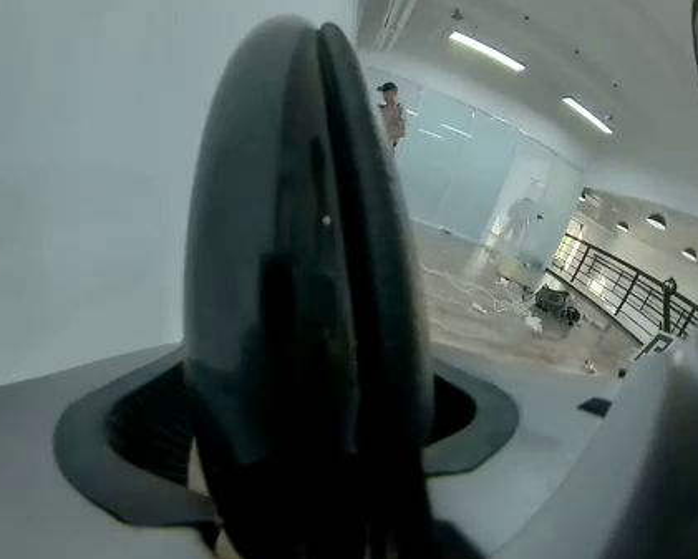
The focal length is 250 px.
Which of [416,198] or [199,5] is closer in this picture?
[199,5]

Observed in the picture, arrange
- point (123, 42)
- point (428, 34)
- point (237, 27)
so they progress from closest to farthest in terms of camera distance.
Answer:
point (123, 42) < point (237, 27) < point (428, 34)

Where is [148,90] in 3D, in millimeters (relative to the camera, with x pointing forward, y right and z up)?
(193, -251, 237)

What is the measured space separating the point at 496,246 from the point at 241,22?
5799 millimetres

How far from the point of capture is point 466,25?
260.8 cm

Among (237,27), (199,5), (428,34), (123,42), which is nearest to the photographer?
(123,42)

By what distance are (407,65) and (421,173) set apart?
6.390 ft

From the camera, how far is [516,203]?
4663 mm

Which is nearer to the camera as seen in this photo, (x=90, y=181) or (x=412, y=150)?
(x=90, y=181)

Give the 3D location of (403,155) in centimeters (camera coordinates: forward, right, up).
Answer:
(415.6, 105.6, 216.4)

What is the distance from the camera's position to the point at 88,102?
0.404 feet

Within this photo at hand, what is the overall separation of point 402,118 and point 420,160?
4.765ft

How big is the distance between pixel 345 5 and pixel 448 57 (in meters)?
3.346

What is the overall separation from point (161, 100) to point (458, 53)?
207.19 inches

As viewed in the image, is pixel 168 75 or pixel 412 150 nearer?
pixel 168 75

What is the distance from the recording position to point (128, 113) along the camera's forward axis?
18.3cm

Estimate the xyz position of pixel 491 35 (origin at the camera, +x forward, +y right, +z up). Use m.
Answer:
(2.686, 2.553, 3.598)

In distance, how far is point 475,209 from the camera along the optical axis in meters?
4.697

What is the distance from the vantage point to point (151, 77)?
18.5 cm

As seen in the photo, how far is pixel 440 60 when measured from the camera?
10.982 ft

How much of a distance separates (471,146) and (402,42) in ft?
7.392

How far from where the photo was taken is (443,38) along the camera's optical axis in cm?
312.1

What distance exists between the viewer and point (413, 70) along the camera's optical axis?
3.430 m
